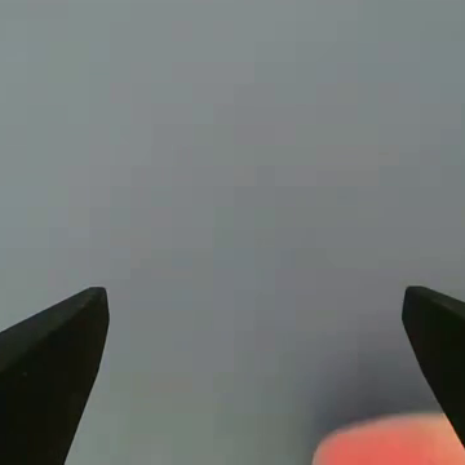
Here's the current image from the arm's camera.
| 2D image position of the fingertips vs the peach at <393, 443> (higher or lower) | higher |
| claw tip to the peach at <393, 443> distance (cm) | 8.1 |
